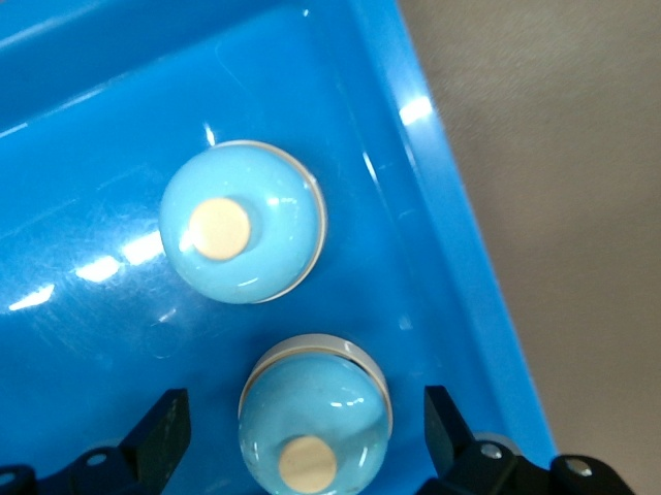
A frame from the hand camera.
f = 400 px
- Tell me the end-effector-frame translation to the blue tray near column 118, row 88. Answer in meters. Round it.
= left by 0.08 / up by 0.13 / forward by 0.01
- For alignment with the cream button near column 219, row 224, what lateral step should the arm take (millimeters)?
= left by 25
